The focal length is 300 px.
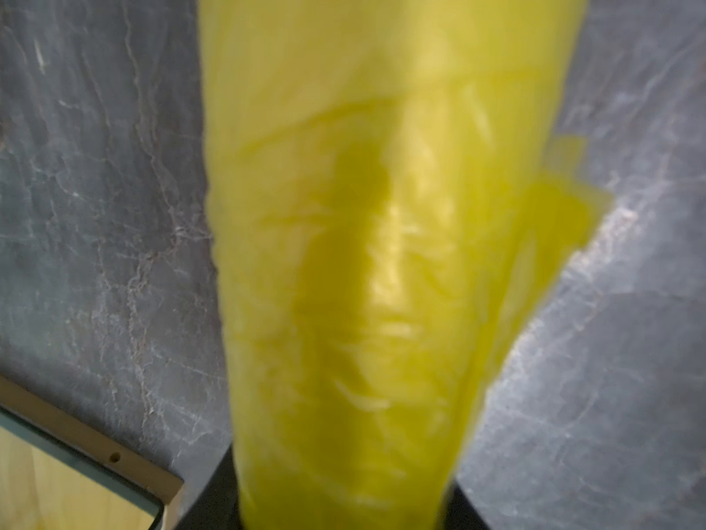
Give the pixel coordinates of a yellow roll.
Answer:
(369,229)

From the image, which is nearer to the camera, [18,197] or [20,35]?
[20,35]

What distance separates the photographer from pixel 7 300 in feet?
0.409

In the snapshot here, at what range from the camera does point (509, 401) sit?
9.4 cm

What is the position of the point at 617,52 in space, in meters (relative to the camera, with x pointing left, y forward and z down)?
(-0.054, 0.064, -0.040)

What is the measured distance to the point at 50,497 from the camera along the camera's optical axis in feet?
0.529

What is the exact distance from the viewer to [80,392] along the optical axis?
135 millimetres

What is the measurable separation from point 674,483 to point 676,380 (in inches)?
1.29

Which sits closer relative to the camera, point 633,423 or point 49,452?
point 633,423

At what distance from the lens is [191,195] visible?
3.57 inches

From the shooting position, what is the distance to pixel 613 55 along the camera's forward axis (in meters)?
0.064

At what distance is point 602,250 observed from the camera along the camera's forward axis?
7.7cm

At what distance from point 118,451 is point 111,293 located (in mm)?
82

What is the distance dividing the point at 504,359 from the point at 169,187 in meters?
0.114

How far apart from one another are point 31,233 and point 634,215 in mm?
198

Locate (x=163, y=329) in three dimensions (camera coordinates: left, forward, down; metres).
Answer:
(0.076, 0.112, 0.024)

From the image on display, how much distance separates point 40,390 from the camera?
141mm

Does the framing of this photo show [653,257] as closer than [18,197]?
Yes
